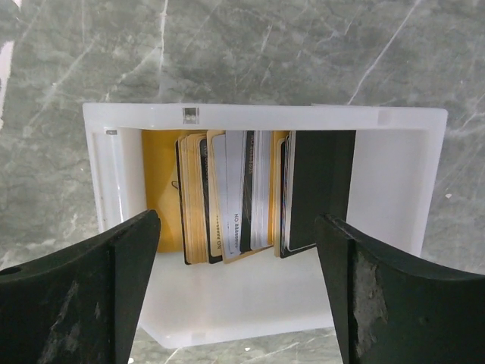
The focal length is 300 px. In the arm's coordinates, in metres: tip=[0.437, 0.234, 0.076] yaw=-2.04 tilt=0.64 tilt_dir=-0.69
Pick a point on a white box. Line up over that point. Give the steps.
White box: at (260, 295)
Spot straight below the gripper: (232, 188)
Gap right in the picture ≈ 0.011 m
Gap up in the picture ≈ -0.051 m
Picture right, in the arm's axes = (cos(yaw), sin(yaw)) = (cos(-2.04), sin(-2.04)) = (-0.452, -0.892)
Picture up, in the arm's axes = (-sin(yaw), cos(yaw)) = (0.892, -0.452)
Move = gap right × picture right + gap up × picture up = 0.011 × (-0.452, -0.892) + (-0.051) × (0.892, -0.452) = (-0.050, 0.013) m
Target = tip + move = (0.437, 0.234) + (-0.050, 0.013) = (0.387, 0.247) m
Length of the move = √((-0.050)² + 0.013²) = 0.052 m
Lined up before moving (within 0.02 m)? 0.052 ≥ 0.02, so no
